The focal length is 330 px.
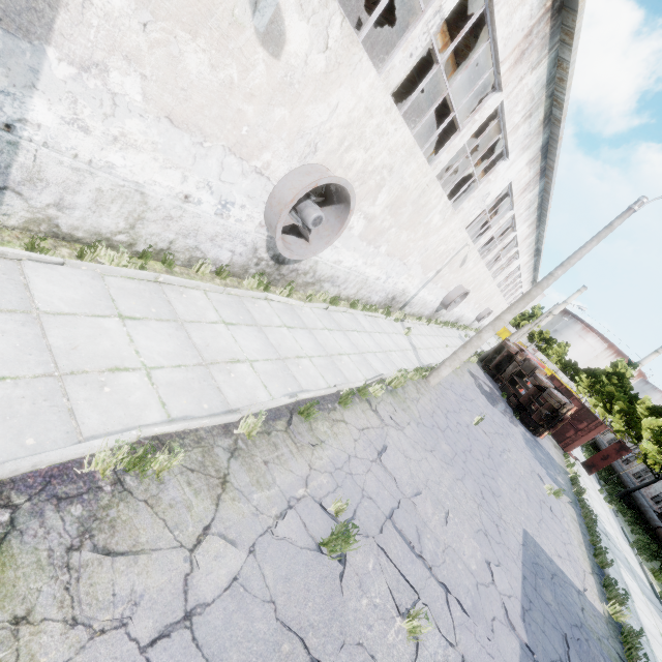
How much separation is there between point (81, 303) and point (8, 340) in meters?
1.11

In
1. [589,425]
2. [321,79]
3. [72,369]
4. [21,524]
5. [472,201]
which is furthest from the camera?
[589,425]

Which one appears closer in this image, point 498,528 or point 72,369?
point 72,369

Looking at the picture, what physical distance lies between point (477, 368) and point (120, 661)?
24546 millimetres

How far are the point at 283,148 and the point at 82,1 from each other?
3395mm

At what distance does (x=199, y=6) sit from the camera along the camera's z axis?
4219 mm

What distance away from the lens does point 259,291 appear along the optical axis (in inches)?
350

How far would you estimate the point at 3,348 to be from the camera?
3.60 meters

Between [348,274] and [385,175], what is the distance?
3812 millimetres

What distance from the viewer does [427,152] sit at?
1775 centimetres

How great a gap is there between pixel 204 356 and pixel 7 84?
4009mm

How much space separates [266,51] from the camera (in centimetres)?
505

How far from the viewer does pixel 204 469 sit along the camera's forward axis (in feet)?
13.6

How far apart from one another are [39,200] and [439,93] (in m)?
20.9

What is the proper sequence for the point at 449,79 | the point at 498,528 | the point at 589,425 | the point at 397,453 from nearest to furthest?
the point at 397,453 → the point at 498,528 → the point at 449,79 → the point at 589,425

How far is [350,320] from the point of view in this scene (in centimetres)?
1233

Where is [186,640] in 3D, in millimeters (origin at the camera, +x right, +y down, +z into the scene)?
(-1256, 2696, 2881)

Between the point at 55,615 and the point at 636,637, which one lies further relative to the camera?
the point at 636,637

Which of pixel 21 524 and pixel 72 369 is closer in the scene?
pixel 21 524

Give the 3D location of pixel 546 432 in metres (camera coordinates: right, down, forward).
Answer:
(12.91, 6.10, 19.81)

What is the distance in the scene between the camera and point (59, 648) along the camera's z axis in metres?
2.39

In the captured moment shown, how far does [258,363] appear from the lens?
650cm

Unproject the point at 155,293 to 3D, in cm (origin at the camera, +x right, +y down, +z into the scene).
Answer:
(-316, -68, 596)
